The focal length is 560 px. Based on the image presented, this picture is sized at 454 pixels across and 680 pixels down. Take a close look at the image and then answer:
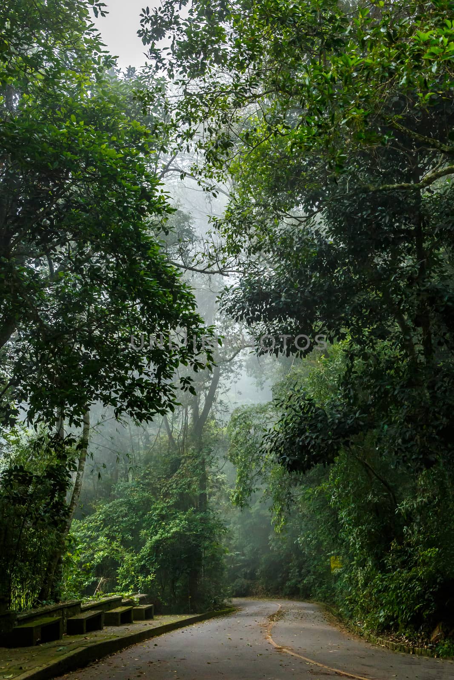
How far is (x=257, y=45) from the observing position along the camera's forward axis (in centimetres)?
805

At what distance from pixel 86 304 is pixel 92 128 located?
2.82m

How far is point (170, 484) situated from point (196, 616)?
6837 millimetres

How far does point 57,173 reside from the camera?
26.7 ft

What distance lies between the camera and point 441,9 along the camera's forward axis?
5598 mm

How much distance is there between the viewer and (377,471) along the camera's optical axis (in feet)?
42.1

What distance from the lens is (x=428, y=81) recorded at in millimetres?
5949

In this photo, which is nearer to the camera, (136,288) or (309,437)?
(136,288)

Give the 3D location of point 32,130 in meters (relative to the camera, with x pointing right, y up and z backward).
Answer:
(-2.57, 2.77, -7.33)

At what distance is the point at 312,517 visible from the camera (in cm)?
2159

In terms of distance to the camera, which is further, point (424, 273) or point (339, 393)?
point (339, 393)

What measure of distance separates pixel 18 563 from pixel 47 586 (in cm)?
172

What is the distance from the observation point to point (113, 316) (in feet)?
30.0

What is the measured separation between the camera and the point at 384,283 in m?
10.2

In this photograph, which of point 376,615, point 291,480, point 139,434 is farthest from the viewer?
point 139,434

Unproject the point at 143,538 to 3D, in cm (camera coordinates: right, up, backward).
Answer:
(-316, -751, -2095)

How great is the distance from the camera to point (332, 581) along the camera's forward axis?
72.0 ft

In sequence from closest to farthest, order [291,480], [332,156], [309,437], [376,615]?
[332,156], [309,437], [376,615], [291,480]

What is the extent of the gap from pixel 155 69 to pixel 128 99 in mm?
1015

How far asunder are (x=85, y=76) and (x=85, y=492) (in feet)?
75.0

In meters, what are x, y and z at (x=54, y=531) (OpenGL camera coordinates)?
(-2.85, -3.18, -9.19)

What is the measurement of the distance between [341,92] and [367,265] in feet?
14.5
